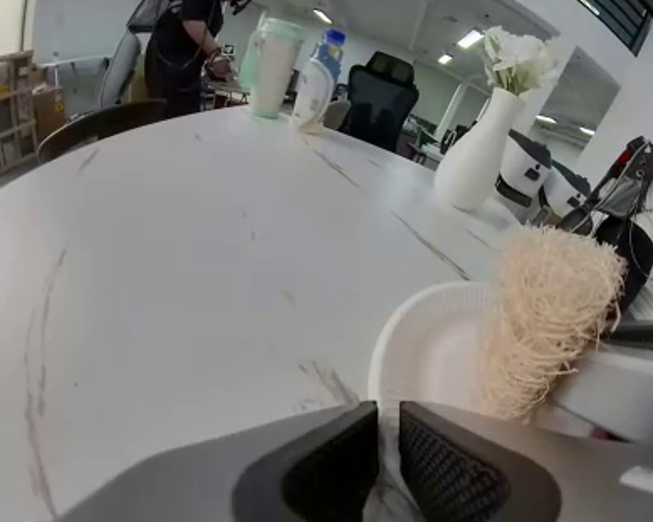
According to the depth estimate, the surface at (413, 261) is 22 centimeters from the camera.
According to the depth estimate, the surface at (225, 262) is 16 centimeters from the camera.
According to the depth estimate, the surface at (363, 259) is 20 centimeters from the camera.
